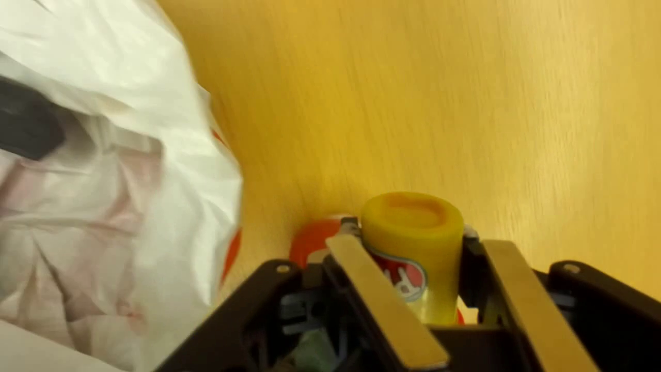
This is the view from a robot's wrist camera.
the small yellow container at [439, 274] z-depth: 13.4 cm.
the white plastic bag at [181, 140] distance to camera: 20.2 cm.
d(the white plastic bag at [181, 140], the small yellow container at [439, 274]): 14.7 cm.
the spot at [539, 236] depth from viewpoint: 38.7 cm.
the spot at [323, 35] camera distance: 31.4 cm.
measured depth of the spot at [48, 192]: 32.7 cm.
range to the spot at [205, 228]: 22.1 cm.
